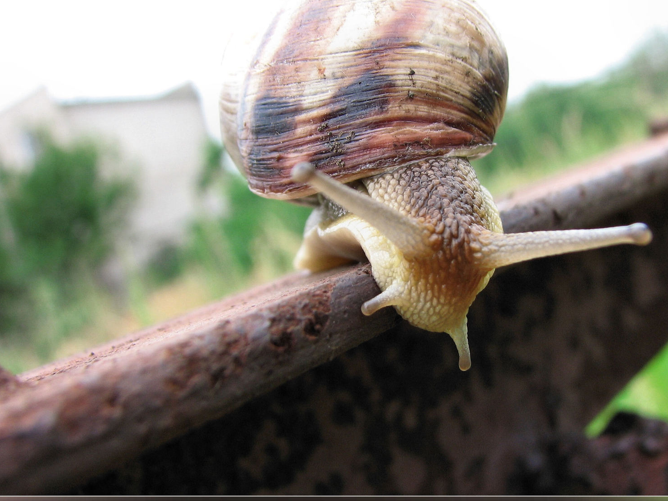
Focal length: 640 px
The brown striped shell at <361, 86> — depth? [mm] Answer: It's roughly 76 millimeters from the lens.
